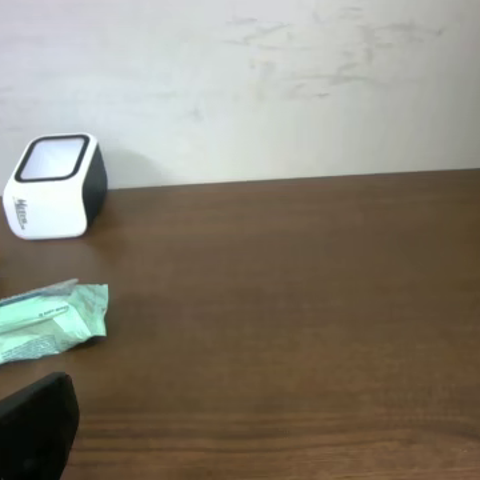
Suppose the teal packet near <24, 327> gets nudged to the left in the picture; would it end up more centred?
no
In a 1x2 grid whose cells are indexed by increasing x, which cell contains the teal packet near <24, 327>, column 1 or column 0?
column 0
